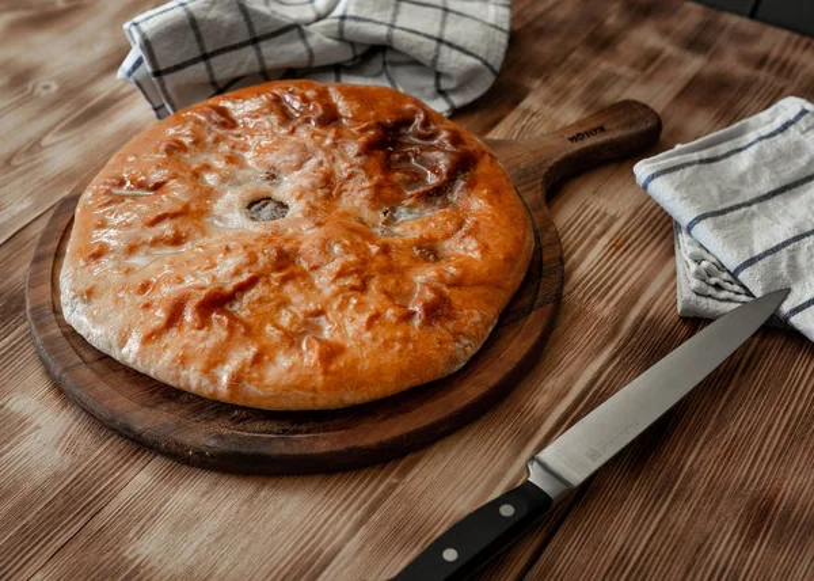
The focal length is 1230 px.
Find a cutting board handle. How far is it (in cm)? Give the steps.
Pixel: (579, 145)
Endpoints: (506, 170), (660, 118)
Span in the image = sqrt((660 - 506)^2 + (170 - 118)^2) = 163 px
Actual span ≈ 12.2 cm
Distance from the camera = focal length * actual span / span in the image = 1230 * 12.2 / 163 = 92.1 cm
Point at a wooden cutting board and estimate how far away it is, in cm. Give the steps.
Pixel: (335, 426)
Endpoints: (102, 421), (655, 139)
Span in the image = sqrt((655 - 102)^2 + (421 - 139)^2) = 621 px
Actual span ≈ 36.9 cm
Distance from the camera = focal length * actual span / span in the image = 1230 * 36.9 / 621 = 73.1 cm
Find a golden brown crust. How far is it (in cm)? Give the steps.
Pixel: (309, 269)
Endpoints: (65, 265), (529, 228)
Span in the image = sqrt((529 - 65)^2 + (265 - 228)^2) = 465 px
Actual span ≈ 28.8 cm
Distance from the camera = focal length * actual span / span in the image = 1230 * 28.8 / 465 = 76.2 cm
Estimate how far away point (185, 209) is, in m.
0.778
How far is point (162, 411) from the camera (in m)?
0.719
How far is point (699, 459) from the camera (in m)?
0.736
